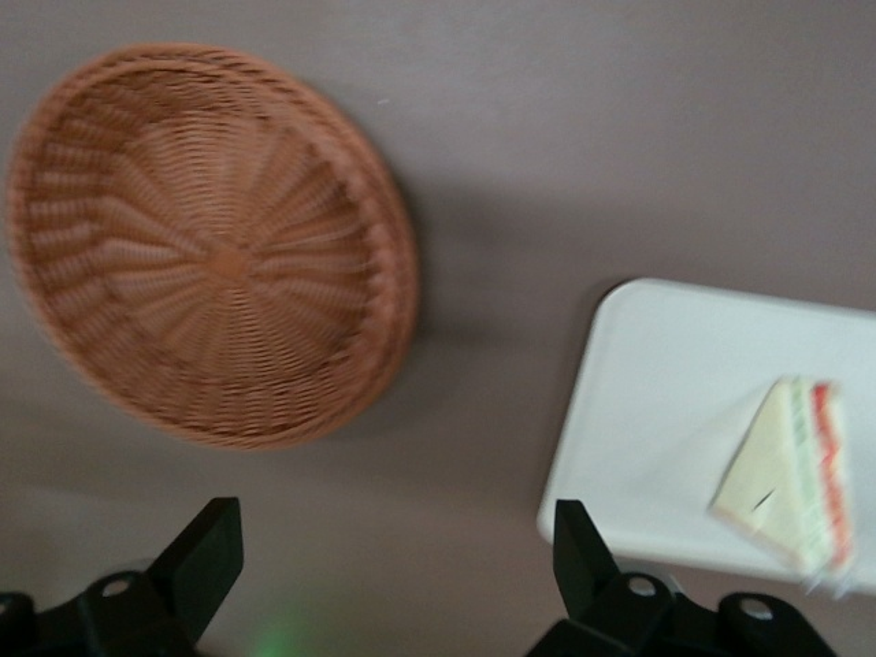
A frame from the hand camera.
Give the pixel coordinates of the sandwich. Not visible? Then just say "not visible".
Answer:
(x=794, y=472)
Point to the basket. Not visible? Then just say "not visible".
Answer:
(x=205, y=247)
What is the forward (approach-axis) distance from the jaw tips to the tray at (x=657, y=397)? No need to be exact. Not visible? Then just say "not visible".
Answer:
0.28 meters.
